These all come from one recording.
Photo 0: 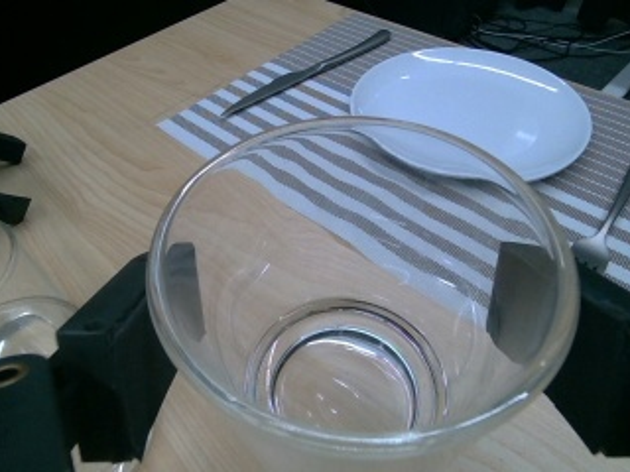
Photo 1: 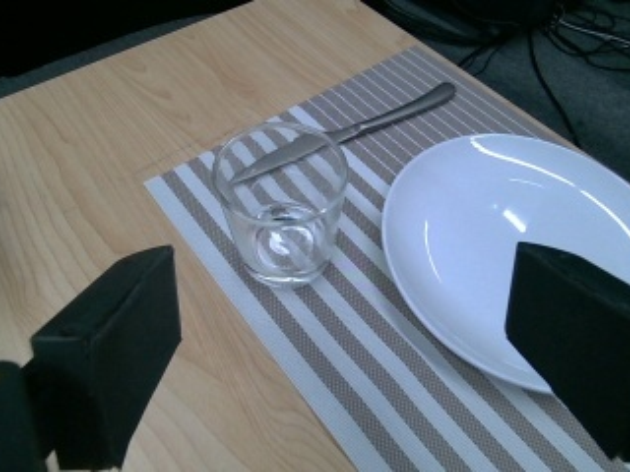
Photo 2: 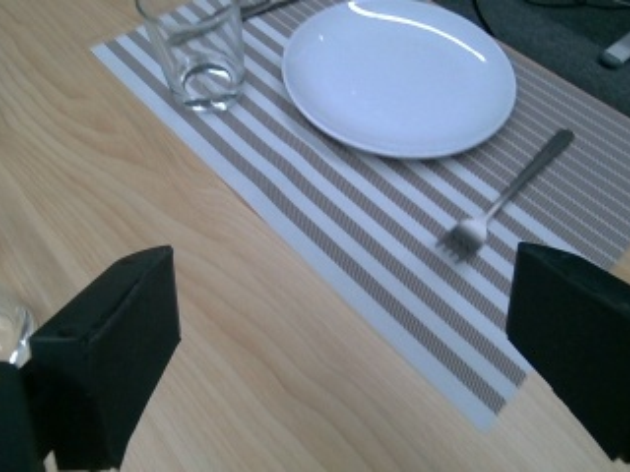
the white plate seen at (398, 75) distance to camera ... 38.6 centimetres
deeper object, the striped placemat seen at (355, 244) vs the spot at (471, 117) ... The spot at (471, 117)
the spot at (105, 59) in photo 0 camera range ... 49.5 centimetres
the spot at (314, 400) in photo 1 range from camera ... 24.8 centimetres
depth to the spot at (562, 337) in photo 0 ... 6.7 centimetres
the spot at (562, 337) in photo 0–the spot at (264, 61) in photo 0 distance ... 46.9 centimetres
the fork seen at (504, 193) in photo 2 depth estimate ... 32.8 centimetres
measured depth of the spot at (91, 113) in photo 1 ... 37.2 centimetres
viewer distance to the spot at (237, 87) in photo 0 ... 44.4 centimetres
